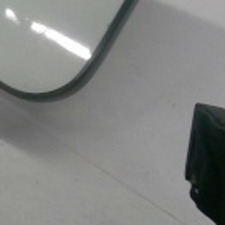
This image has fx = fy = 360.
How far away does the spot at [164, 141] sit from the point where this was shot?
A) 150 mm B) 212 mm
B
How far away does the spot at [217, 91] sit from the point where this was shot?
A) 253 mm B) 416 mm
A
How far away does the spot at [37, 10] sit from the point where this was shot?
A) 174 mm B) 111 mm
A
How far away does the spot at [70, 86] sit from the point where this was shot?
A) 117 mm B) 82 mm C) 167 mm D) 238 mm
C
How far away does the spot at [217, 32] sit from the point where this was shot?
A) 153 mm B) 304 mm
B
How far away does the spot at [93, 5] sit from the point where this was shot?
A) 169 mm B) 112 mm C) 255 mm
A
